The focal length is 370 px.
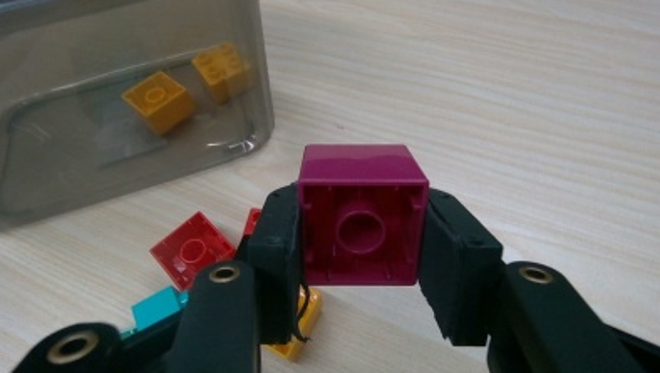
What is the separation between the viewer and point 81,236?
0.214 m

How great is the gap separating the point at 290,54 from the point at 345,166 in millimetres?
229

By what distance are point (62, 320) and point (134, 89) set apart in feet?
0.489

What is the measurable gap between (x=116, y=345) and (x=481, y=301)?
0.067 m

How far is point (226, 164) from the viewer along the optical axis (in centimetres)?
23.8

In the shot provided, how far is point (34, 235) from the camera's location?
216mm

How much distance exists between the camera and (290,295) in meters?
0.074

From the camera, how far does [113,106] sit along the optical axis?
0.886 ft

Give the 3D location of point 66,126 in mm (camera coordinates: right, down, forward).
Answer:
(-192, -44, 262)

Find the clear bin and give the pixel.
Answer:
[97, 99]

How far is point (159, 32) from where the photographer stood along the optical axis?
281 mm

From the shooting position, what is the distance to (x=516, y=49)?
28.9 cm

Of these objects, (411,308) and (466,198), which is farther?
(466,198)

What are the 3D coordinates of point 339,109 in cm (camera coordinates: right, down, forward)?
(0.7, -5.5, 26.1)

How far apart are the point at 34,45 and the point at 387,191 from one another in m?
0.304

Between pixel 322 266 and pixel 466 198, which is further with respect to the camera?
pixel 466 198

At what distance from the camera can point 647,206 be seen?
0.209 meters

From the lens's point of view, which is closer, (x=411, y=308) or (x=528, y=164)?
(x=411, y=308)
